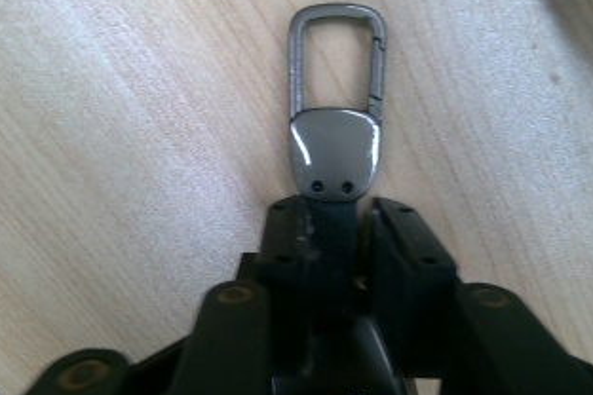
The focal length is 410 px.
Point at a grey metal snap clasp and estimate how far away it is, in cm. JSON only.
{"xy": [335, 141], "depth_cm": 8.2}
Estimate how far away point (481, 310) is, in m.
0.07
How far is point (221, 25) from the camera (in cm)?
9.3
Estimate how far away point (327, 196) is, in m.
0.08
